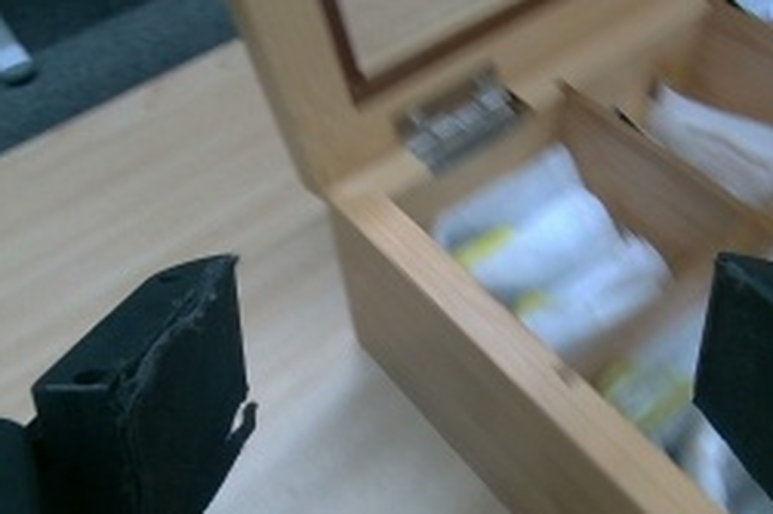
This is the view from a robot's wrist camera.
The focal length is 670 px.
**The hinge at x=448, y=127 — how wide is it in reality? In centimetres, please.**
I'd say 1.7 cm.

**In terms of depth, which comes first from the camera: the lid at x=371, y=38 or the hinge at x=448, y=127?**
The hinge, by the look of it.

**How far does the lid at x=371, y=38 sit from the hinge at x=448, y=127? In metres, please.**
~0.176 m

